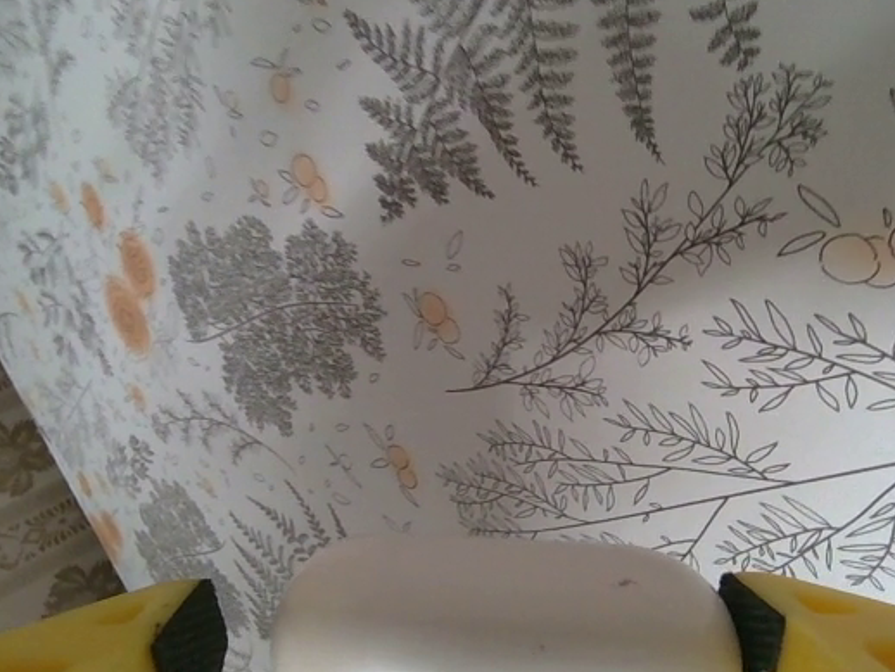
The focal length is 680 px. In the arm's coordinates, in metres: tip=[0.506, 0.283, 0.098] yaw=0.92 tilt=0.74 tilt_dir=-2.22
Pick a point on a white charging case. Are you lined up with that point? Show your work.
White charging case: at (508, 627)
Going straight down, the gripper lands at: (469, 607)
Offset right in the image ≈ 0.013 m
Offset up in the image ≈ 0.010 m, after correcting for the viewing angle (in raw pixels, the point is below the landing spot)
Image right, in the arm's axes = (cos(yaw), sin(yaw)) = (cos(0.92), sin(0.92)) = (0.606, 0.796)
Image up, in the arm's axes = (-sin(yaw), cos(yaw)) = (-0.796, 0.606)
Move = offset right * image right + offset up * image up = 0.013 * (0.606, 0.796) + 0.010 * (-0.796, 0.606) = (0.000, 0.016) m
Target = tip + move = (0.506, 0.283) + (0.000, 0.016) = (0.506, 0.299) m
Length of the move = sqrt(0.000^2 + 0.016^2) = 0.016 m
Lined up (within 0.02 m)? 0.016 < 0.02, so yes
